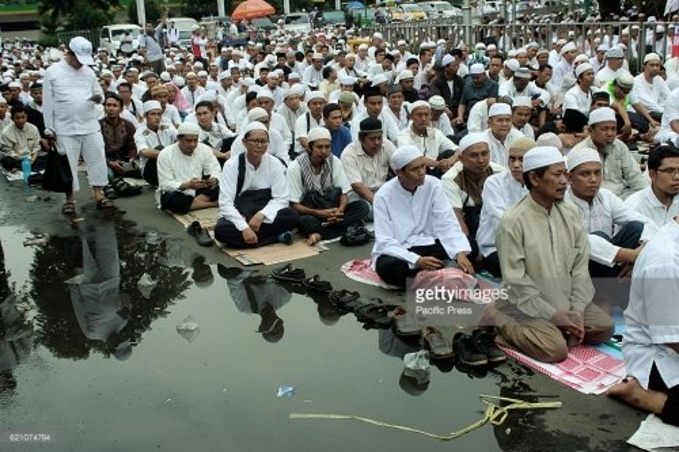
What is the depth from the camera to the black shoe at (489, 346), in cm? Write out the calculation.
Edges: (479, 329), (499, 363)
Physical size across the line of sight ≈ 22.6 cm
Size in pixels = √((499 - 479)² + (363 - 329)²) = 39 px
Focal length ≈ 760 px
Depth = focal length · physical size / size in pixels = 760 · 22.6 / 39 = 440.4 cm
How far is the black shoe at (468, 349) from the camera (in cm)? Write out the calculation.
Edges: (457, 332), (480, 366)
Physical size across the line of sight ≈ 23.1 cm
Size in pixels = √((480 - 457)² + (366 - 332)²) = 41 px
Depth = focal length · physical size / size in pixels = 760 · 23.1 / 41 = 428.2 cm
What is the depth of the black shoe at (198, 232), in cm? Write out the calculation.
Edges: (190, 223), (212, 246)
Physical size across the line of sight ≈ 29.4 cm
Size in pixels = √((212 - 190)² + (246 - 223)²) = 32 px
Depth = focal length · physical size / size in pixels = 760 · 29.4 / 32 = 698.2 cm
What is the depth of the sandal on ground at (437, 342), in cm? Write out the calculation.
Edges: (437, 328), (437, 358)
Physical size across the line of sight ≈ 17.5 cm
Size in pixels = 358 - 328 = 30 px
Depth = focal length · physical size / size in pixels = 760 · 17.5 / 30 = 443.3 cm
